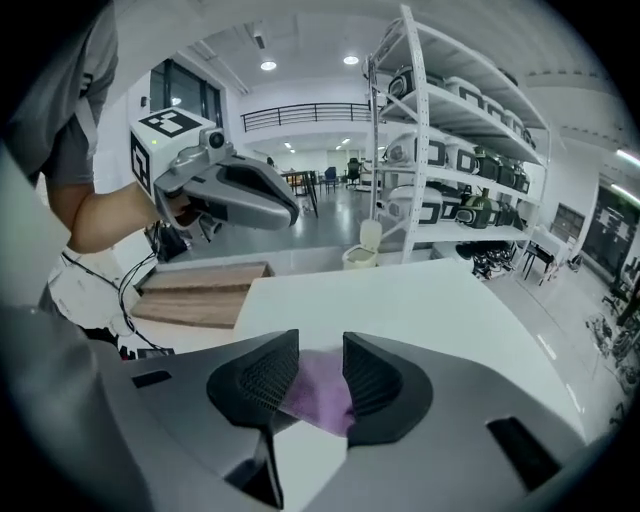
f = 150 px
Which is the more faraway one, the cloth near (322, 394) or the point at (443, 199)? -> My answer is the point at (443, 199).
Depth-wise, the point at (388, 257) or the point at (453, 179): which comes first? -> The point at (453, 179) is nearer the lens.
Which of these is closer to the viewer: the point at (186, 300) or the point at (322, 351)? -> Should be the point at (322, 351).
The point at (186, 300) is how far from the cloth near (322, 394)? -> Roughly 168.1 cm.
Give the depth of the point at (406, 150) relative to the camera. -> 64.3 cm from the camera.
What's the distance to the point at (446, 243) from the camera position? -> The point at (446, 243) sits about 116.5 cm away.
